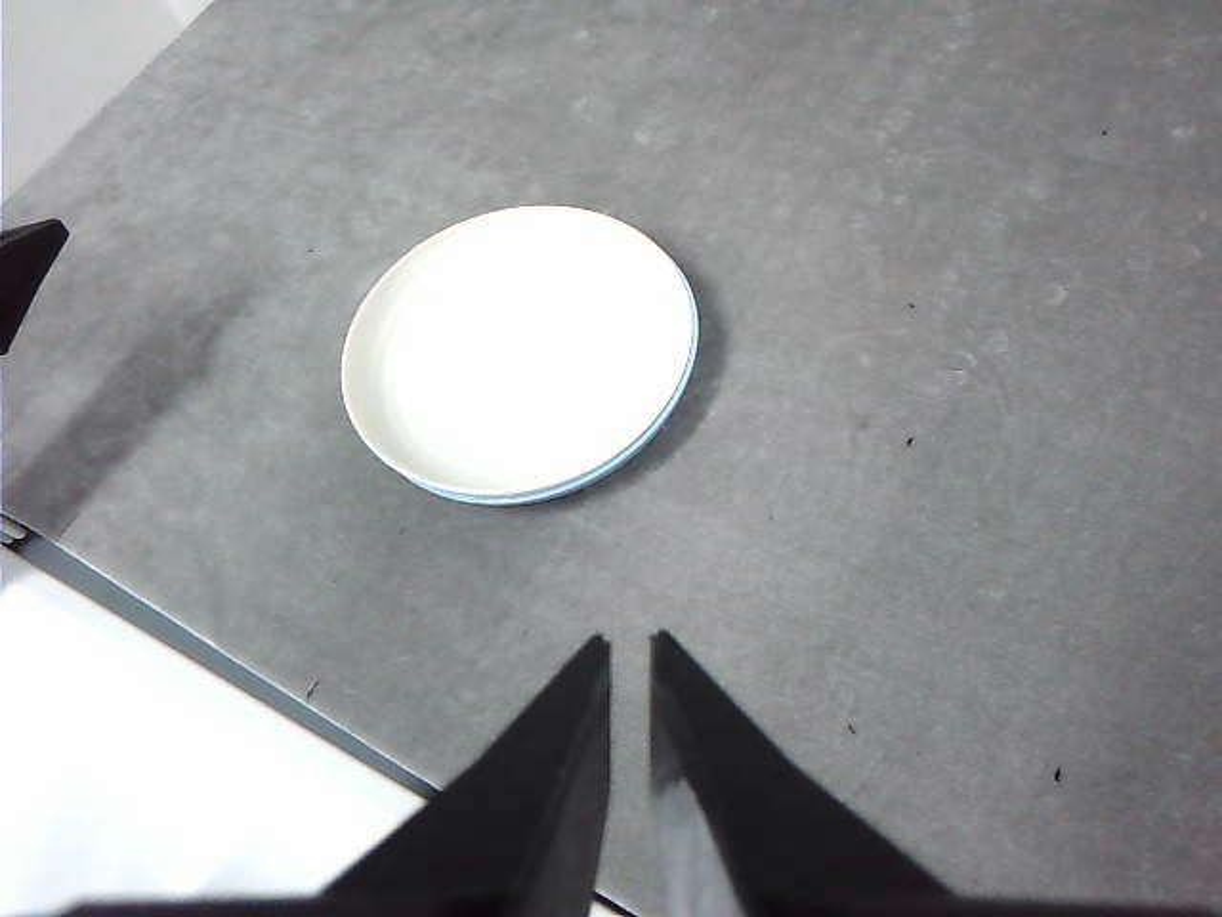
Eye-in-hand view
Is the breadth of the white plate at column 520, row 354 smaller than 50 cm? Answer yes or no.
Yes.
